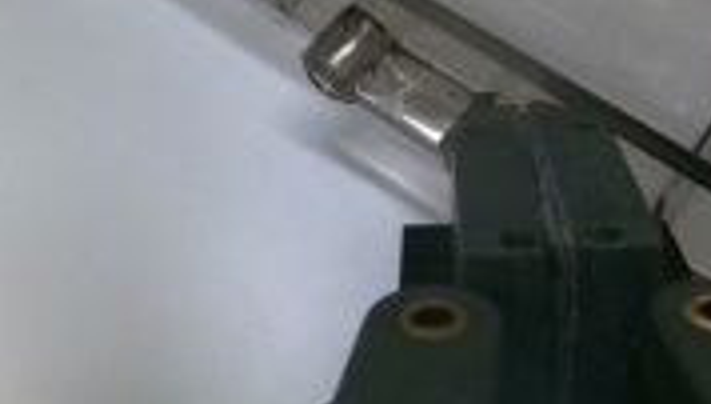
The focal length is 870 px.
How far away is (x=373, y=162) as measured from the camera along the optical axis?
0.13 metres

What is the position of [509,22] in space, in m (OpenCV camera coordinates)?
(0.026, -0.030, 0.140)

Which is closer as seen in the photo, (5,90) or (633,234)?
(633,234)

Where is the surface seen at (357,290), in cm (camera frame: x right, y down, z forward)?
(0.1, 1.2, 12.5)

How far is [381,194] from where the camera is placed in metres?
0.13

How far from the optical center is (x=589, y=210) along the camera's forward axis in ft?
0.26

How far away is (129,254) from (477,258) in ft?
0.24

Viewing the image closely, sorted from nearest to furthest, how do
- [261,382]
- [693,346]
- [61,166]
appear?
[693,346] → [261,382] → [61,166]

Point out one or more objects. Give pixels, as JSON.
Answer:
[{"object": "clear knob", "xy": [393, 82]}]

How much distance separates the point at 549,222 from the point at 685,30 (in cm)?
7.2

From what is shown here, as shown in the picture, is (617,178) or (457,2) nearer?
(617,178)

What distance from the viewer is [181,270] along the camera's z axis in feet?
0.43

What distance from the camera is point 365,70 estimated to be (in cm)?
10.8

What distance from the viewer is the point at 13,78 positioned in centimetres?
15.1

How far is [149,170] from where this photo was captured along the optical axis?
0.455 ft

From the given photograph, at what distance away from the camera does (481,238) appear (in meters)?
0.08

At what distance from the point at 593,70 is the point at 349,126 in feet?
0.13

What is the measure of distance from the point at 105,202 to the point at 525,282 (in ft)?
0.27
